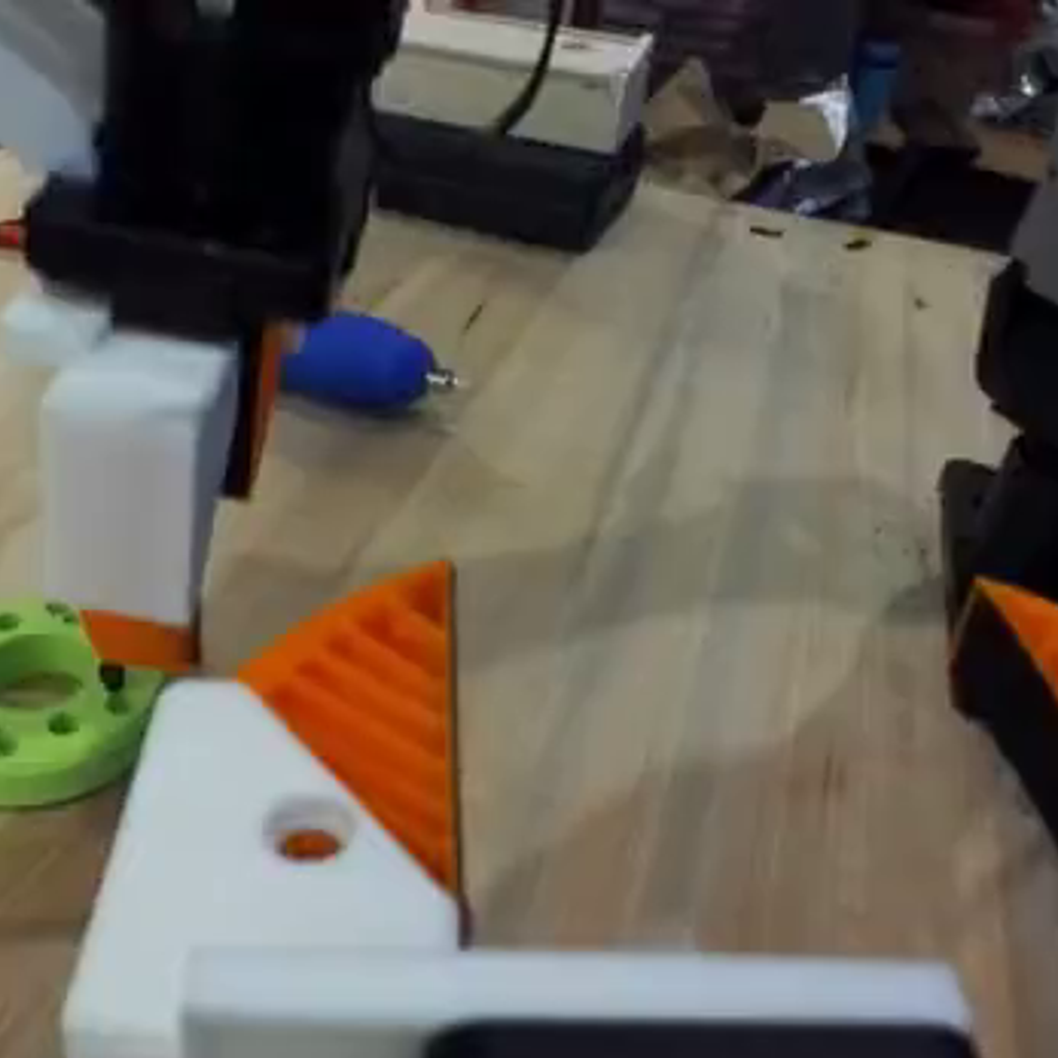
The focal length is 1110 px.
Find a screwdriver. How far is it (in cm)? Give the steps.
Location: (367, 361)
Opposite edges: (360, 414), (379, 318)
Size in the image = √((379 − 360)² + (414 − 318)²) = 98 px
True size ≈ 4.9 cm
Distance from the camera = focal length × true size ÷ size in the image = 1110 × 4.9 ÷ 98 = 55.5 cm
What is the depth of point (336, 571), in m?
0.464
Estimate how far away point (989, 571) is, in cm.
46.5
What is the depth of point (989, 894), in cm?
36.0
